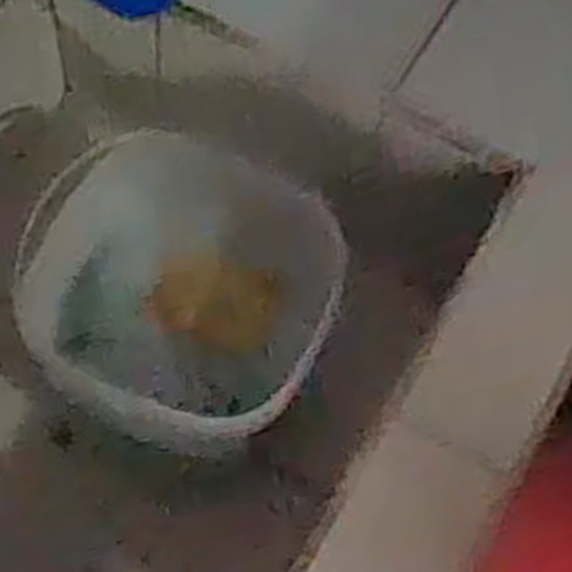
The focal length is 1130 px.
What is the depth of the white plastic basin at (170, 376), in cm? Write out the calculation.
Edge pixels: (28, 216), (316, 360)
Real size ≈ 25.6 cm
Apparent size = sqrt((316 - 28)^2 + (360 - 216)^2) = 322 px
Distance from the camera = focal length * real size / apparent size = 1130 * 25.6 / 322 = 89.8 cm
